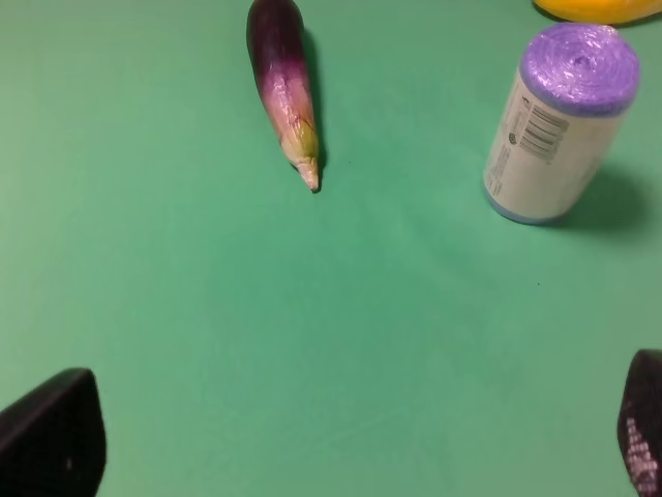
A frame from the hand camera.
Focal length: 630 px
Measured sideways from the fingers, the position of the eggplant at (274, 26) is 5cm left.
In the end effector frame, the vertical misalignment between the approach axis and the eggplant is 5cm up.
